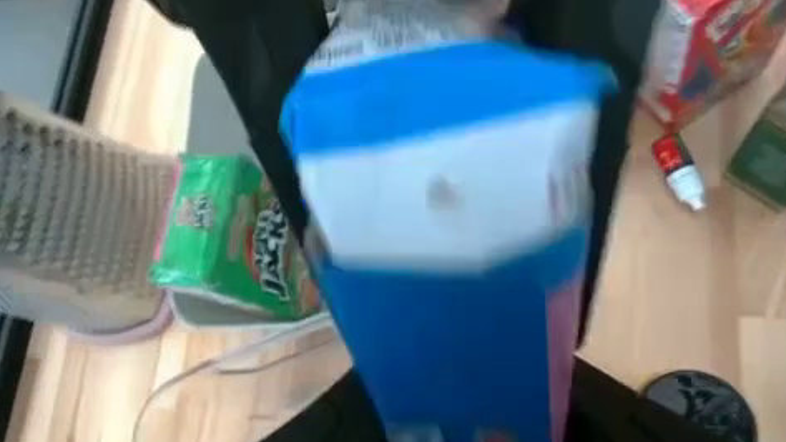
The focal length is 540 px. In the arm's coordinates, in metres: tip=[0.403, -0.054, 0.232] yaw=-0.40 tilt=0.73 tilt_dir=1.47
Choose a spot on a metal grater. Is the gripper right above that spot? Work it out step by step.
Metal grater: at (25, 201)
Where the gripper would land: (466, 358)
Offset right in the picture ≈ -0.275 m
Offset up in the picture ≈ 0.122 m
Picture right, in the arm's axes = (cos(yaw), sin(yaw)) = (cos(-0.40), sin(-0.40)) = (0.921, -0.389)
Picture up, in the arm's axes = (-sin(yaw), cos(yaw)) = (0.389, 0.921)
Move = offset right * picture right + offset up * picture up = -0.275 * (0.921, -0.389) + 0.122 * (0.389, 0.921) = (-0.206, 0.219) m
New position = tip + move = (0.403, -0.054) + (-0.206, 0.219) = (0.197, 0.165) m
Distance to move = sqrt((-0.206)^2 + 0.219^2) = 0.301 m
Lined up (within 0.02 m)? 0.301 >= 0.02, so no
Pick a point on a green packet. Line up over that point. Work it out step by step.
Green packet: at (230, 258)
Where the gripper would land: (466, 358)
Offset right in the picture ≈ -0.142 m
Offset up in the picture ≈ 0.078 m
Picture right, in the arm's axes = (cos(yaw), sin(yaw)) = (cos(-0.40), sin(-0.40)) = (0.921, -0.389)
Picture up, in the arm's axes = (-sin(yaw), cos(yaw)) = (0.389, 0.921)
Move = offset right * picture right + offset up * picture up = -0.142 * (0.921, -0.389) + 0.078 * (0.389, 0.921) = (-0.100, 0.127) m
New position = tip + move = (0.403, -0.054) + (-0.100, 0.127) = (0.303, 0.073) m
Distance to move = sqrt((-0.100)^2 + 0.127^2) = 0.162 m
Lined up before moving (within 0.02 m)? 0.162 >= 0.02, so no
